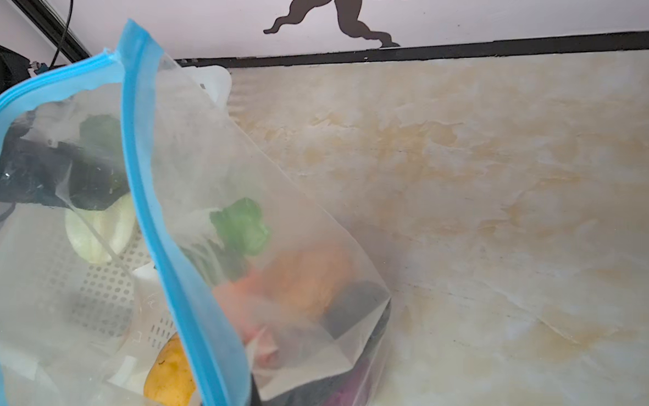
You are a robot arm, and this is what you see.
I need to know which is nearer the camera, the surface at (326, 182) or the surface at (607, 307).
the surface at (607, 307)
how far away is the surface at (538, 124) from the camera in this shot
roughly 16.4 inches
Is the surface at (473, 335) less than 8 inches out from the lens? True or false?
false
depth of the surface at (429, 391)
roughly 13.1 inches
Distance, the surface at (473, 335) to the surface at (382, 38)?
roughly 14.2 inches
Between the surface at (326, 182) and the surface at (607, 307), what's the distance?
roughly 9.6 inches
How far into the scene is the surface at (382, 38), counting from the camera?
roughly 20.8 inches
